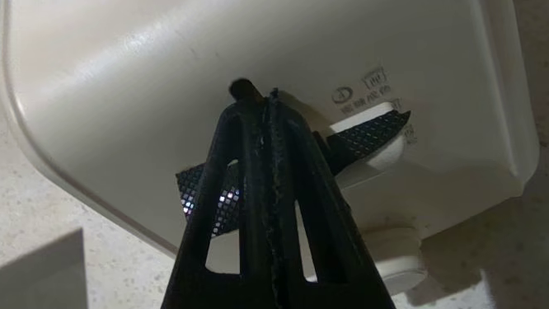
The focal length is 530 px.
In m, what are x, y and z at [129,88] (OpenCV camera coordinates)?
(-0.034, -0.015, 0.119)

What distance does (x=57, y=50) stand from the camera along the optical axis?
121mm

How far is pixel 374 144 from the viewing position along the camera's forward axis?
138 mm

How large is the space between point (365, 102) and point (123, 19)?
0.204ft

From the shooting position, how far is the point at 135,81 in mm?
118

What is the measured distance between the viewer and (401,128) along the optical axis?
14.3cm

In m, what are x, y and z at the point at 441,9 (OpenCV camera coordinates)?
(0.036, -0.032, 0.120)

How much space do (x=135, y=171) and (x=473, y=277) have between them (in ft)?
0.482

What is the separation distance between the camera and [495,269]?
21.7 centimetres

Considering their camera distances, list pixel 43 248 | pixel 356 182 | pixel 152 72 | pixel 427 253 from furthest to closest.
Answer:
pixel 43 248, pixel 427 253, pixel 356 182, pixel 152 72

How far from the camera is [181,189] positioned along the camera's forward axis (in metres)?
0.137

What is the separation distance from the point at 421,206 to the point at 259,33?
9.7 centimetres

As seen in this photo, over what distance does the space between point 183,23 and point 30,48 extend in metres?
0.041

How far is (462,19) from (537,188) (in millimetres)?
126

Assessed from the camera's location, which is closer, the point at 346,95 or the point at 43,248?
the point at 346,95

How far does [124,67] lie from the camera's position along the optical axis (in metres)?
0.117

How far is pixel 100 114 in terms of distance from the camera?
0.121 metres

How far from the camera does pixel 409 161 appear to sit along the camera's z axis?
0.160 meters

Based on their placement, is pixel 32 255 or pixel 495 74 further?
pixel 32 255

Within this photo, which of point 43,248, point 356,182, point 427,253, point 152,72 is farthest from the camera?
point 43,248

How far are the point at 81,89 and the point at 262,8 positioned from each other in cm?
4.6

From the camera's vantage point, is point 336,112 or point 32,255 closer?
point 336,112

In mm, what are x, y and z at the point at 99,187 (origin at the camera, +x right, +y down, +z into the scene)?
(-46, 9, 135)
